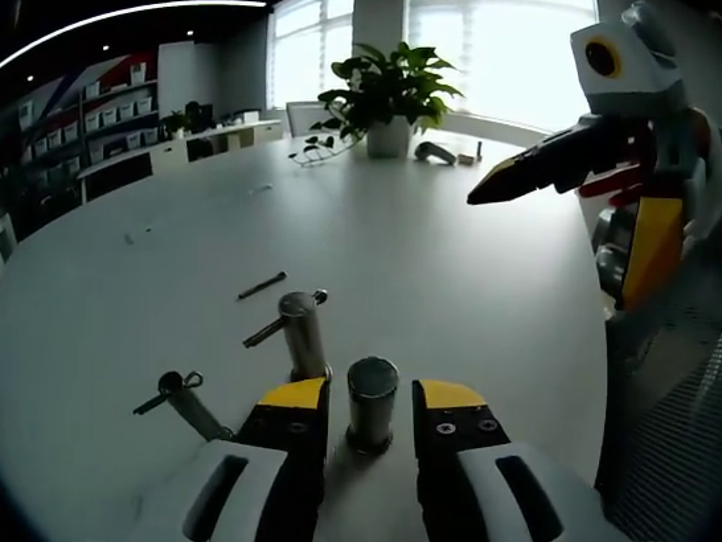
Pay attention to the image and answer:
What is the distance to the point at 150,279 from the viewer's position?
0.25 meters

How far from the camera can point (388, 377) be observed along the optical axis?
3.99 inches

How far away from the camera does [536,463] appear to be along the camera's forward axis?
49mm

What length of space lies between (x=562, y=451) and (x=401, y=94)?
2.668 feet

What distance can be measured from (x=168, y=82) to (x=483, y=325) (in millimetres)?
5722

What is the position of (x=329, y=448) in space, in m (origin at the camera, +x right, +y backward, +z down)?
(-0.018, -0.133, 0.099)

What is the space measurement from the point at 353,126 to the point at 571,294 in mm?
645

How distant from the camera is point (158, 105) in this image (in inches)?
128.41

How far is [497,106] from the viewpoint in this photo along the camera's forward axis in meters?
1.82

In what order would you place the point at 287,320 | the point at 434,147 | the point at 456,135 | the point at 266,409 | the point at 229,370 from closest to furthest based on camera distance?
the point at 266,409
the point at 287,320
the point at 229,370
the point at 434,147
the point at 456,135

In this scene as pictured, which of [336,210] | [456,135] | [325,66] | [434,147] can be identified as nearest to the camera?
[336,210]

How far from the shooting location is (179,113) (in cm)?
232.5

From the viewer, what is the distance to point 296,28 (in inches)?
104.13

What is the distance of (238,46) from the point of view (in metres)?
3.39

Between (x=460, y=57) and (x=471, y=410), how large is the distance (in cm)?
266.1

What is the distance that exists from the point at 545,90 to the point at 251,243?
7.857ft

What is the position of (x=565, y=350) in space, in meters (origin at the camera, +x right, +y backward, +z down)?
(0.170, -0.182, 0.069)

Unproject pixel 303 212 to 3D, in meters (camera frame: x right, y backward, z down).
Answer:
(-0.086, -0.404, -0.087)

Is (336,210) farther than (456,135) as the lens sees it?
No

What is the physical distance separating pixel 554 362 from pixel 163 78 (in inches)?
228.56

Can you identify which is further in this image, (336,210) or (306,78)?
(306,78)

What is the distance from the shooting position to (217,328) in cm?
20.4

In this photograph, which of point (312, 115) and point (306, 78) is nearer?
point (312, 115)
